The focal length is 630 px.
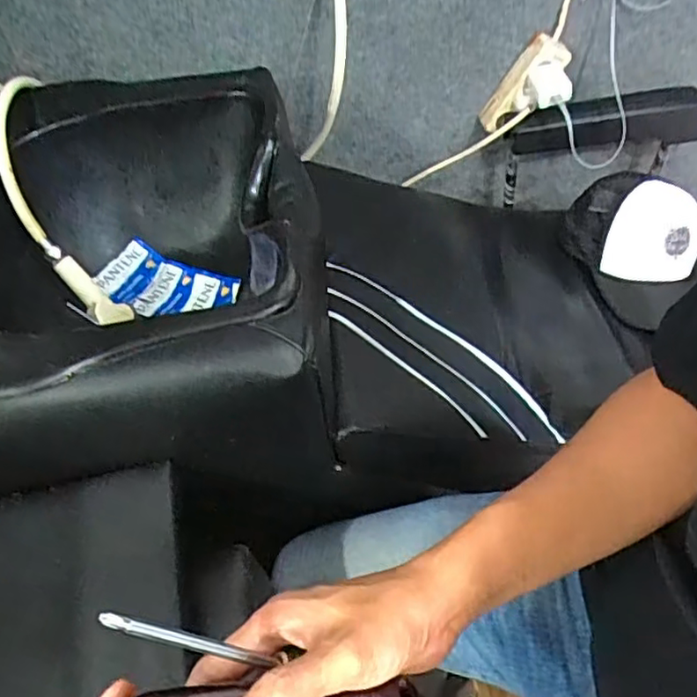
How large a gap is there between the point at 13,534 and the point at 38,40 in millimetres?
649

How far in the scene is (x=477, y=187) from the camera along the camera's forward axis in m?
1.139

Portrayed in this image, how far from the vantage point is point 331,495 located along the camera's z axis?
28.46 inches

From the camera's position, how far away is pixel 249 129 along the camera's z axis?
0.803 meters

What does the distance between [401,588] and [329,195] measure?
0.625 meters

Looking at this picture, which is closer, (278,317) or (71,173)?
(278,317)

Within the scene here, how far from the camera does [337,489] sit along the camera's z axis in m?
0.719

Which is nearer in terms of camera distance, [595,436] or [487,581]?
[487,581]

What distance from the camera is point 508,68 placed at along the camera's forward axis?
101.9 cm

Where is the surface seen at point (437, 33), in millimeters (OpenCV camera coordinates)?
(129, -454, 915)

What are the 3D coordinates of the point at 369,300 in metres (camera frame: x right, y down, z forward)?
(0.025, -0.059, 0.781)

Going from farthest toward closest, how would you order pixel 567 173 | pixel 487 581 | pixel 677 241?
pixel 567 173 > pixel 677 241 > pixel 487 581

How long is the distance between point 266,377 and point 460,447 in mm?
266

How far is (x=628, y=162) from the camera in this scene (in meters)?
1.118

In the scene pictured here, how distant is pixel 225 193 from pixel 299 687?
0.668m

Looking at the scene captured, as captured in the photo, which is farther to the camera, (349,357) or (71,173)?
(71,173)

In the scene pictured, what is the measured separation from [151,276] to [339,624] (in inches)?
24.87

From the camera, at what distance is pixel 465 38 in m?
0.936

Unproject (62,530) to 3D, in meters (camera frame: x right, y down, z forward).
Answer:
(-0.255, 0.163, 0.567)

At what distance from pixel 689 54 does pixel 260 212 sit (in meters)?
0.789

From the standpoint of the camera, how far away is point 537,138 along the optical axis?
1021 millimetres

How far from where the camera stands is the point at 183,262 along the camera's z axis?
866mm

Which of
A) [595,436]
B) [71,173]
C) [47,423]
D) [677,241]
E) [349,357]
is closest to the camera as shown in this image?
[595,436]
